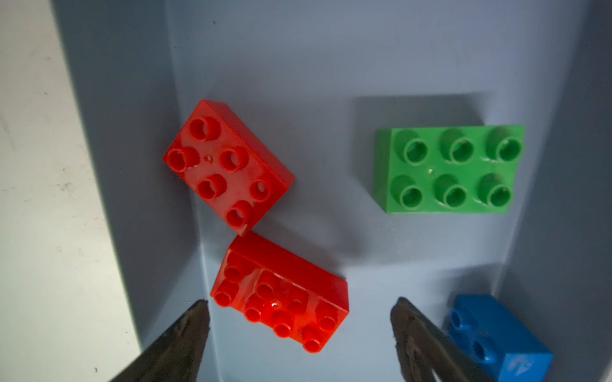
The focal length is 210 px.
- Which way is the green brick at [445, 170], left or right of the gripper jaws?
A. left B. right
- B.
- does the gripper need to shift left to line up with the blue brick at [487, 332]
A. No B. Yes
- A.
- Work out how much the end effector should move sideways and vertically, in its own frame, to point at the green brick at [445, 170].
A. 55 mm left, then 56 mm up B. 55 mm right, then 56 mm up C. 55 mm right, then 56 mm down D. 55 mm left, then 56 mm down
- B.
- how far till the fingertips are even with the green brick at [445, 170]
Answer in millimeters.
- 14 mm
